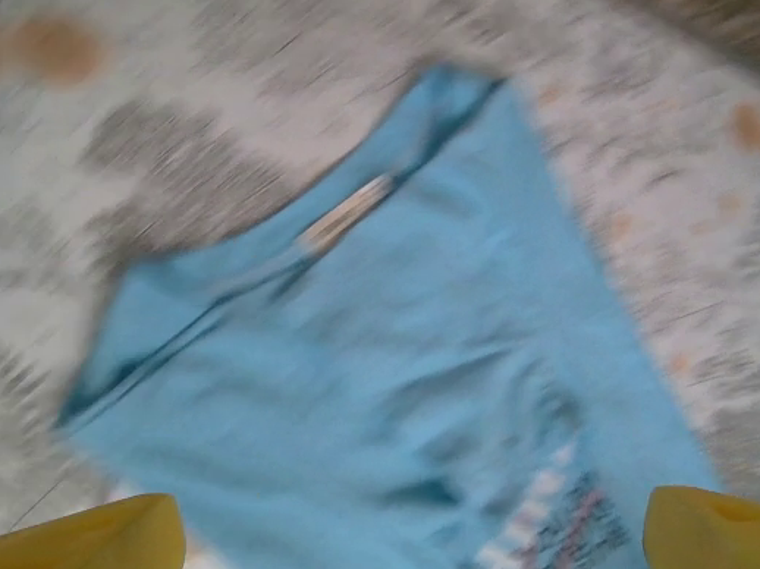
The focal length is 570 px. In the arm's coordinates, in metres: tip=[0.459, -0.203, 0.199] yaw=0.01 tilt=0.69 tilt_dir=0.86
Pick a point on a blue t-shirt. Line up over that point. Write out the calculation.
Blue t-shirt: pixel (413, 393)
Spot straight below the gripper: (216, 403)
Error right in the image ≈ 0.100 m
Error up in the image ≈ -0.002 m
Image right, in the arm's axes = (cos(yaw), sin(yaw)) = (cos(0.01), sin(0.01)) = (1.000, 0.010)
Image up, in the arm's axes = (-sin(yaw), cos(yaw)) = (-0.010, 1.000)
Move = error right × image right + error up × image up = 0.100 × (1.000, 0.010) + (-0.002) × (-0.010, 1.000) = (0.100, -0.001) m
Target = tip + move = (0.459, -0.203) + (0.100, -0.001) = (0.559, -0.204) m
Distance to move = √(0.100² + (-0.001)²) = 0.100 m
Lined up before moving (within 0.02 m)? 0.100 ≥ 0.02, so no
